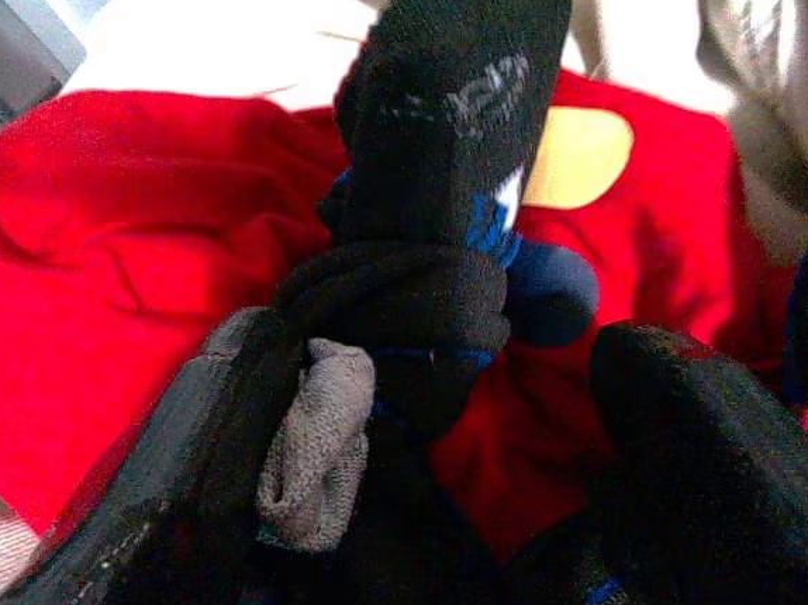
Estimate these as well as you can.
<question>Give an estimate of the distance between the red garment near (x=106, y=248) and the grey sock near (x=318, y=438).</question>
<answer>7 cm</answer>
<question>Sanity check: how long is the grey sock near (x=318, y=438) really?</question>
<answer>3 cm</answer>
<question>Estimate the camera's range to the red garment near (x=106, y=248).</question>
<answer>12 cm</answer>
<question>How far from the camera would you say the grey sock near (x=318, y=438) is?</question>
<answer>8 cm</answer>
